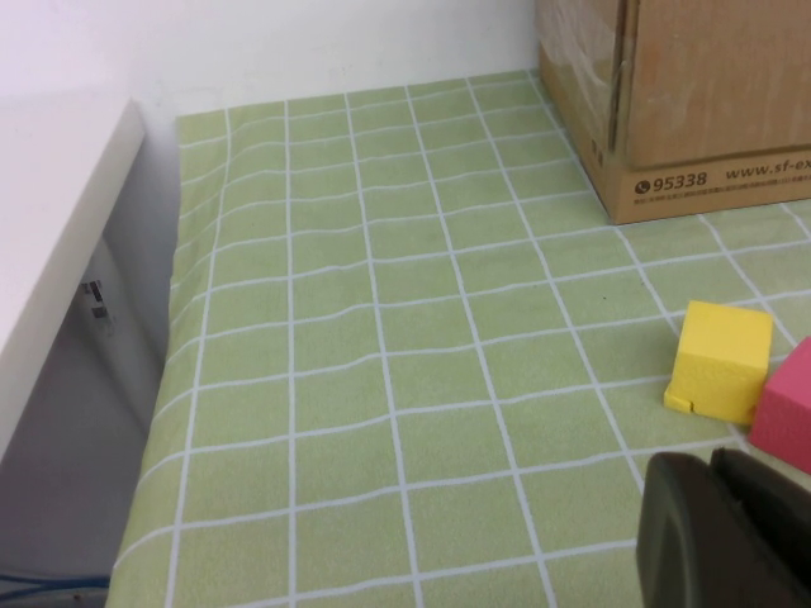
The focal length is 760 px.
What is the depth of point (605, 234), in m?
0.46
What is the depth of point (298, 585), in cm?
30.6
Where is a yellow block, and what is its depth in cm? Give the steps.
Pixel: (722, 361)
Opposite edges: (709, 415), (733, 306)
Span in the image = √((733 − 709)² + (415 − 306)²) = 112 px
Physical span ≈ 5.0 cm
Depth = focal length × physical span ÷ span in the image = 760 × 5.0 ÷ 112 = 33.9 cm
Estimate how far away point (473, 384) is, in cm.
37.9
